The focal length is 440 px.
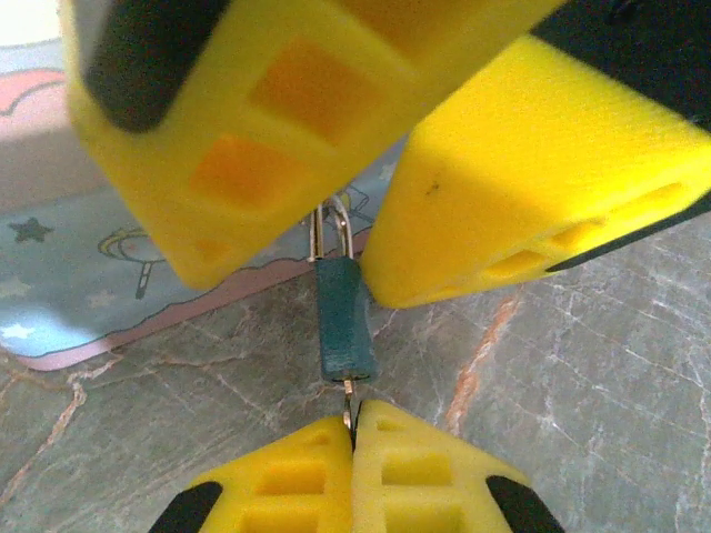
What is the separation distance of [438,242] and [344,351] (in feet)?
0.103

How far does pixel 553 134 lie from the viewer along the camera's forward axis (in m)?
0.051

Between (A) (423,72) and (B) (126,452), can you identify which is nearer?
(A) (423,72)

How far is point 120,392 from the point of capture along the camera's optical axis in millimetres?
118

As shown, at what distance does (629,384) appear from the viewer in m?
0.134

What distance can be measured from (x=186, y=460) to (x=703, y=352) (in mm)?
163

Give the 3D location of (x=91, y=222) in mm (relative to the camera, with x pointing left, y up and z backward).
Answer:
(51, 9, -86)

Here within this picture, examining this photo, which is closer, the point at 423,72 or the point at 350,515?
the point at 423,72

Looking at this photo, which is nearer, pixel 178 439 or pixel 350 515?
pixel 350 515

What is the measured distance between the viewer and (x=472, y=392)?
12.7 centimetres

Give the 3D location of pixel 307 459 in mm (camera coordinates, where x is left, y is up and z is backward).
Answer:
(7, -31, -71)

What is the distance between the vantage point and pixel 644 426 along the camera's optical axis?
126 millimetres

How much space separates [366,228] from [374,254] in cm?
4.5

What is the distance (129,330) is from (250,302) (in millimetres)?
35

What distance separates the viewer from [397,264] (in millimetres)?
86

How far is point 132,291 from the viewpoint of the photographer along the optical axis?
108 millimetres

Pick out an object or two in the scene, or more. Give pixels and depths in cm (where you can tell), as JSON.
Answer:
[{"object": "thin brass key", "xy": [348, 389]}, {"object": "small dark bluish padlock", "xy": [342, 319], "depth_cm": 9.2}]

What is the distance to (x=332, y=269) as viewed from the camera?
0.099 meters
